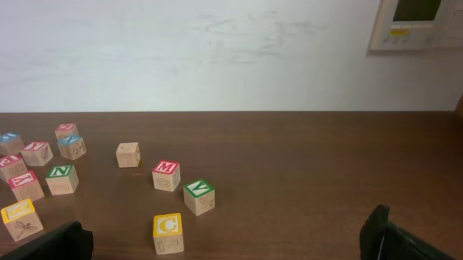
> If the centre marker had to be moved to sit on the wooden cube @ (22,221), should the marker go right or left?
A) left
B) right
A)
> If the wooden cube @ (22,221) were nudged slightly to the right from the camera's view, would the wooden cube @ (22,221) and the block @ (169,243) end up further apart or closer together?
A) closer together
B) further apart
A)
